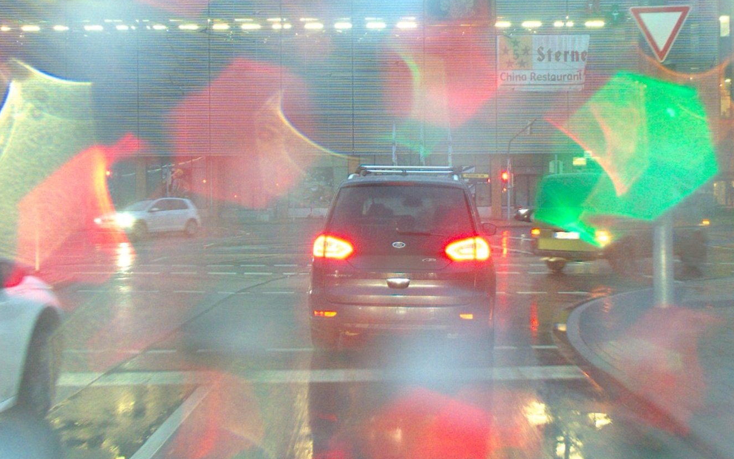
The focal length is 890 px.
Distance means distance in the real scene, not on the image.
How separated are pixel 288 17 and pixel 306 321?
60.9 meters

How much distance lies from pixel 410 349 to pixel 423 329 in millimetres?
206

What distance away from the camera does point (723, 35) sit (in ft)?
38.7

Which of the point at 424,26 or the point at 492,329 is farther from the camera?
the point at 424,26

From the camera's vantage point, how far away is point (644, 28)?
471 inches

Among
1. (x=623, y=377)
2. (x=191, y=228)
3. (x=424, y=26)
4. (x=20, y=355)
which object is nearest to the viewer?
(x=20, y=355)

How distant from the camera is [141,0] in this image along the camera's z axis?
67341mm

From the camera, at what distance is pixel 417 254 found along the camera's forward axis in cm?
796

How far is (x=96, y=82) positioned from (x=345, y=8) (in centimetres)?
1946

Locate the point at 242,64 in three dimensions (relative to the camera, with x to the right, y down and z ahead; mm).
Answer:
(-9354, -11777, 67053)

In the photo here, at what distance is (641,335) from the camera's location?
9.74 m

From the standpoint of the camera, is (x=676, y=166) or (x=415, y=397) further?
(x=676, y=166)

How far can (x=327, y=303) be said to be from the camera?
8038mm

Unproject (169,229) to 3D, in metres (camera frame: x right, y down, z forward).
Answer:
(-7.34, -0.03, 33.58)

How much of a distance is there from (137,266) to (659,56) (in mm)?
11173

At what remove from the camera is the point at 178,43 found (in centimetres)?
6714

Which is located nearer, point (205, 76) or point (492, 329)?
point (492, 329)

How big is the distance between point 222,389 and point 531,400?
2.69 m

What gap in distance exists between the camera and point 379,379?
25.7 feet

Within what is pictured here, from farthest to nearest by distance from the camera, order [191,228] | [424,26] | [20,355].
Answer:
1. [424,26]
2. [191,228]
3. [20,355]

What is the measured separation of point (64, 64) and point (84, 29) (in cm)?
298

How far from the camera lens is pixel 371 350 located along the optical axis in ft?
26.3

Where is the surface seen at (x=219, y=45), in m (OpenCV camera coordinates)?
(-11.05, -13.12, 67.08)
